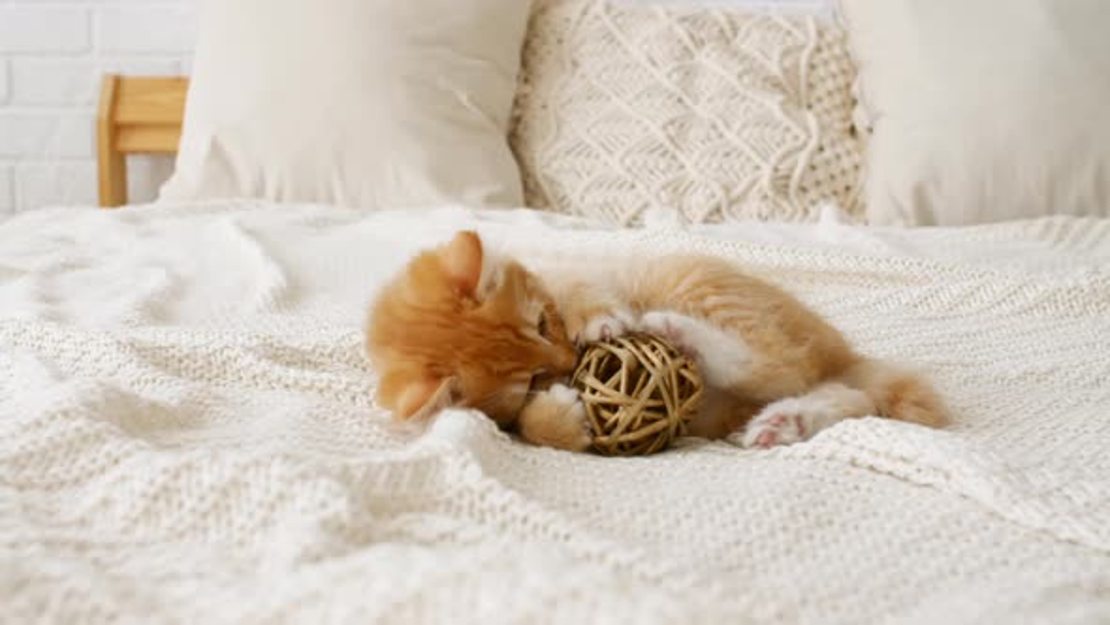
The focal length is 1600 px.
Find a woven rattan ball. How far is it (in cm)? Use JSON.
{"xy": [636, 394], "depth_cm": 85.2}
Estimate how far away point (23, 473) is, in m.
0.767
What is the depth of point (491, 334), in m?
0.896
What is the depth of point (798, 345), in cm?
93.1
